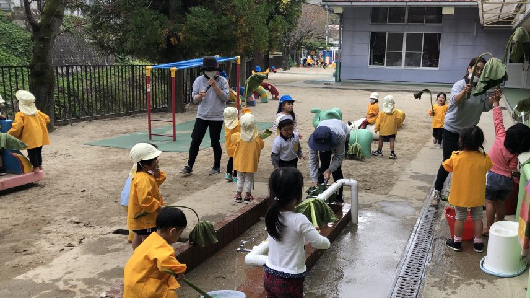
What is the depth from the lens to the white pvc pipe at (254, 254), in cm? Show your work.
Opposite edges: (262, 241), (262, 266)
Real span across the view ≈ 16.7 cm
Span in pixels = 266 − 241 = 25 px
Focal length ≈ 510 px
Distance = focal length × real span ÷ span in pixels = 510 × 16.7 ÷ 25 = 340.7 cm
